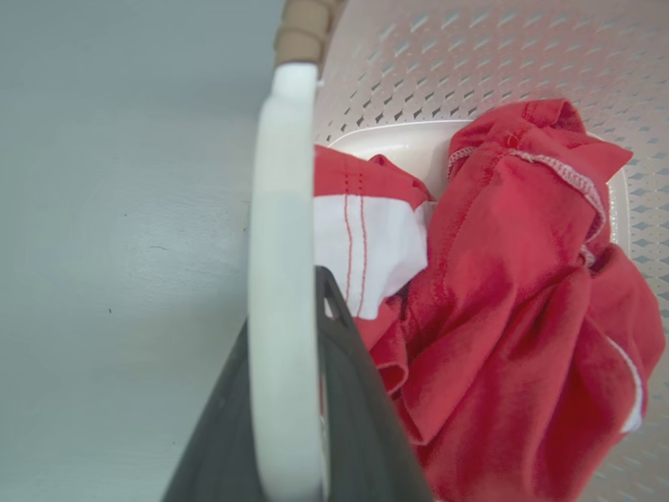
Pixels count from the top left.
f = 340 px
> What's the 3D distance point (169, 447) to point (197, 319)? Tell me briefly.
Roughly 3.2 in in a straight line.
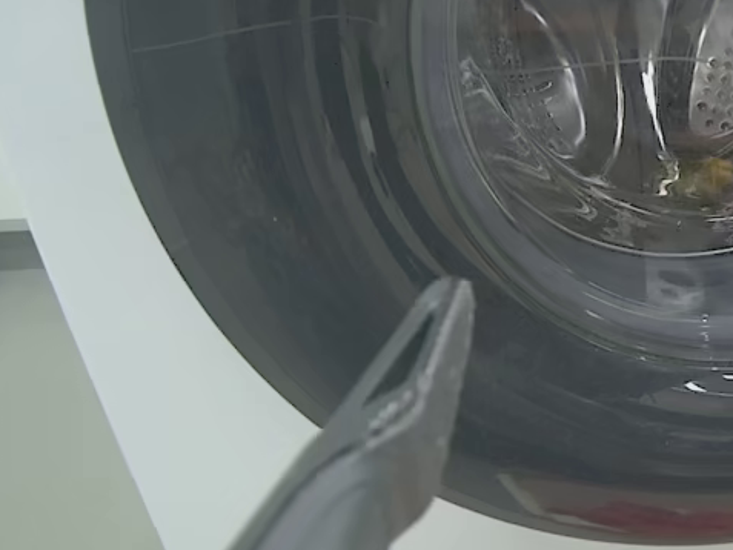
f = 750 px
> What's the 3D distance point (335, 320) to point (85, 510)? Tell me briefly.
Roughly 20.5 in in a straight line.
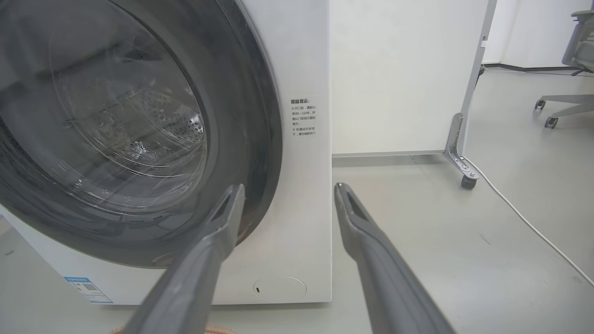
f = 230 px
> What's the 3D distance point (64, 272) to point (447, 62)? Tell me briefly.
Roughly 47.2 in in a straight line.
